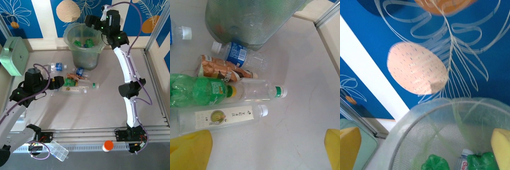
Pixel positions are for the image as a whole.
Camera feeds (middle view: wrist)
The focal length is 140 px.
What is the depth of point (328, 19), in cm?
82.0
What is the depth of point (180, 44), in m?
0.36
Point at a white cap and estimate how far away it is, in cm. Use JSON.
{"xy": [264, 110], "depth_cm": 36.0}
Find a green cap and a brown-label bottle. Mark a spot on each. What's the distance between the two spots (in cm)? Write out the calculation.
Green cap: pixel (278, 92), depth ≈ 41.3 cm
Brown-label bottle: pixel (221, 69), depth ≈ 32.7 cm
Gap across the image ≈ 15.3 cm
Depth gap = 41.3 - 32.7 = 8.6 cm
Total distance = √(gap across the image² + depth gap²) = √(15.3² + 8.6²) = 17.6 cm
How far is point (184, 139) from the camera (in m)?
0.08
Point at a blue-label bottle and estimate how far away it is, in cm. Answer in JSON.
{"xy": [240, 55], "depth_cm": 37.2}
